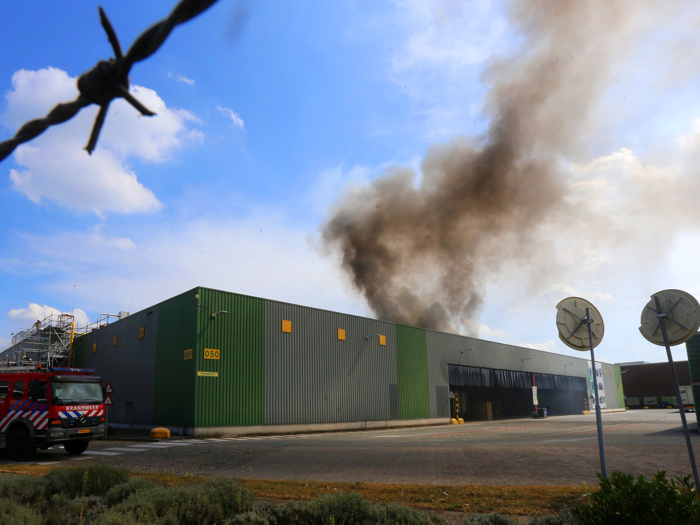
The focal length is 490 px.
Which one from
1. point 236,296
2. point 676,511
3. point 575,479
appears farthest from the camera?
point 236,296

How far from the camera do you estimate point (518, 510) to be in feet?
23.0

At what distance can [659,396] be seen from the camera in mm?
82706

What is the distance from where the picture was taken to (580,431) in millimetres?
26484

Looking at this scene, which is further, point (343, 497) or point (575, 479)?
point (575, 479)

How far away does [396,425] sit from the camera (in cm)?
3564

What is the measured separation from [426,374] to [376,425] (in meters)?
8.38

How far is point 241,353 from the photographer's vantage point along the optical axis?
87.2ft

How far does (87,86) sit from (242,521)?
527cm

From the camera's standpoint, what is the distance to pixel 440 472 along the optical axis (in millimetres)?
11655

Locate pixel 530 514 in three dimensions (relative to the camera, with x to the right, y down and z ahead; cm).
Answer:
(239, 337, 670)

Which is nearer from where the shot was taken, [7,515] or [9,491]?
[7,515]

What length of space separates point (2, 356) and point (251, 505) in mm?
56832

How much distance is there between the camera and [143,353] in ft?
96.7

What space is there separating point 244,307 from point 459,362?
2525 cm

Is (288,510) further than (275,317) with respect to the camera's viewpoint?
No

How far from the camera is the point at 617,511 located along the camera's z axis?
15.3 ft

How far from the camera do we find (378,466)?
12.7 metres

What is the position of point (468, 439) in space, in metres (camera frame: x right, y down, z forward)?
(5.19, 7.88, 22.12)

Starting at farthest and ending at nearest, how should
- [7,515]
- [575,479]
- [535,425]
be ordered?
[535,425], [575,479], [7,515]

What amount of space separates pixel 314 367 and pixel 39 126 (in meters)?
29.3

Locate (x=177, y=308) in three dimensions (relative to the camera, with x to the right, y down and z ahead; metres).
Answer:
(-9.72, 2.59, 26.67)

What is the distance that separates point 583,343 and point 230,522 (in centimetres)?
715
